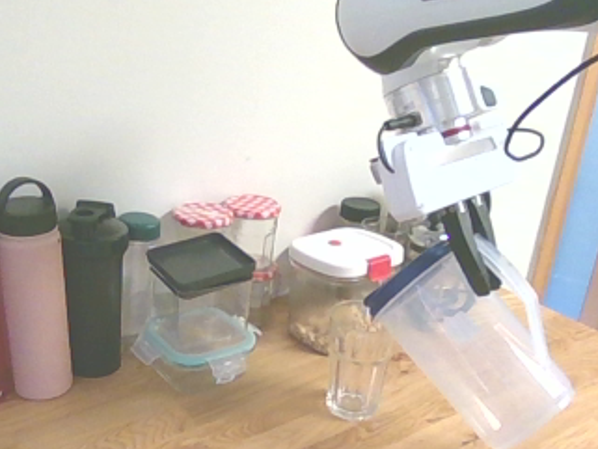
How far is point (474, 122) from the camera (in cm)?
74.9
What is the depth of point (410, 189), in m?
0.68
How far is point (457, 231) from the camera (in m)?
0.74
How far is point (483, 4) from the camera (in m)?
0.52
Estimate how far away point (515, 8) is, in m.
0.50
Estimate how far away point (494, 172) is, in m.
0.77
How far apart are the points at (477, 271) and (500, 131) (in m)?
0.16
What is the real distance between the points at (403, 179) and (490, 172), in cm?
14.1
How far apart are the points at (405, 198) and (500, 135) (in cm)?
18.0
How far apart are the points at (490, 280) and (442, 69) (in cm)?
21.5
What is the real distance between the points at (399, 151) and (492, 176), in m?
0.14
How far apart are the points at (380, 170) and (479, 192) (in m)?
0.13
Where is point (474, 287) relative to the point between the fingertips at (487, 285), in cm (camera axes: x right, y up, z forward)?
-1.4, -0.2, -0.1
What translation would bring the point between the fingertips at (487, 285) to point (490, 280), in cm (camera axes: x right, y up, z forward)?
-0.1, 0.5, -1.4
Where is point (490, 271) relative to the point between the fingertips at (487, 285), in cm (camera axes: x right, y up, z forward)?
0.3, 1.5, -0.4
